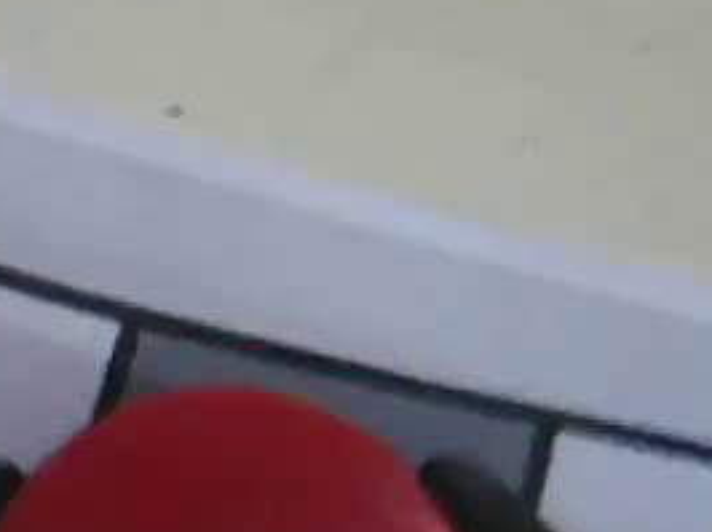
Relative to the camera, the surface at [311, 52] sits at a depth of 150 millimeters.
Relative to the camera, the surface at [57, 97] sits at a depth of 145 millimeters.
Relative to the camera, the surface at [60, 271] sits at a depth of 141 millimeters.
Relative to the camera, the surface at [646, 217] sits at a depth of 152 millimeters.
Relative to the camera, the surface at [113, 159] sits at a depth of 144 millimeters.
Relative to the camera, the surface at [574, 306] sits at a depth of 148 millimeters.
